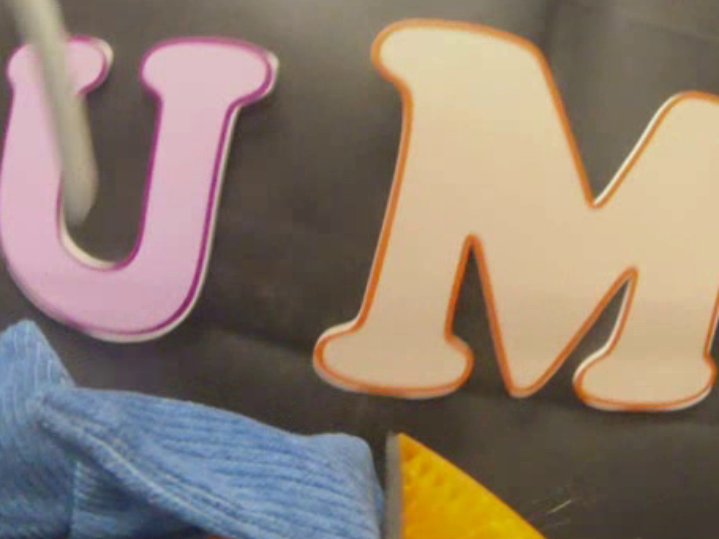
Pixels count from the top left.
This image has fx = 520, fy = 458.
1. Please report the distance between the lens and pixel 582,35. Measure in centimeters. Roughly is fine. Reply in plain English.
Seen from the camera, pixel 582,35 lies at a depth of 33 centimeters.
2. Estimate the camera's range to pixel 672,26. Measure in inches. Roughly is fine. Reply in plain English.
The range from the camera to pixel 672,26 is 13 inches.
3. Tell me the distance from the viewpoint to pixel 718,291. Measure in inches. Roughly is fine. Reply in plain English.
In camera coordinates, pixel 718,291 has a depth of 13 inches.
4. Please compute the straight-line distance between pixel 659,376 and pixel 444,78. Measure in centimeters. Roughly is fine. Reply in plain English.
The actual distance between pixel 659,376 and pixel 444,78 is close to 31 centimeters.
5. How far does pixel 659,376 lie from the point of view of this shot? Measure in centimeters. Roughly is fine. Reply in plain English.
The depth of pixel 659,376 is 34 centimeters.
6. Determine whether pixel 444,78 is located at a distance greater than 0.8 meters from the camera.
Nope
